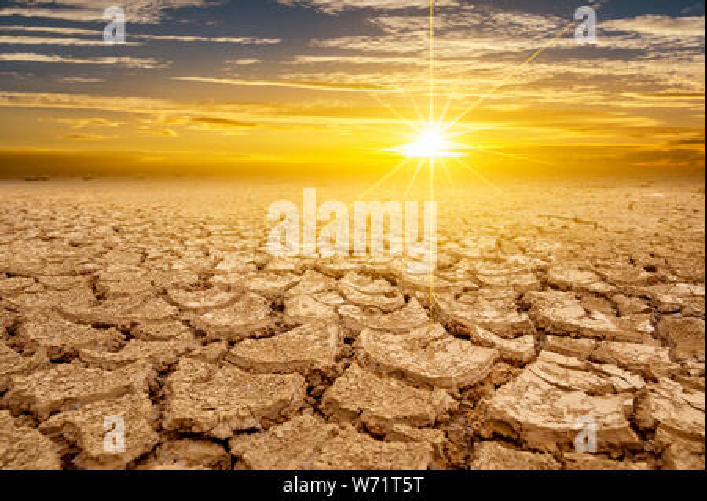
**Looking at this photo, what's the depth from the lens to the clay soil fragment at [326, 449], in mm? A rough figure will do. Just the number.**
499

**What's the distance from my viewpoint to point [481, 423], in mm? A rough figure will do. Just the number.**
542

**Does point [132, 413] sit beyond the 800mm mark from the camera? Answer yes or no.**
No.

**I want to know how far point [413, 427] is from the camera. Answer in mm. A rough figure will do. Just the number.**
530

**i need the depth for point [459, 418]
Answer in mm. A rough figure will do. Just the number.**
549

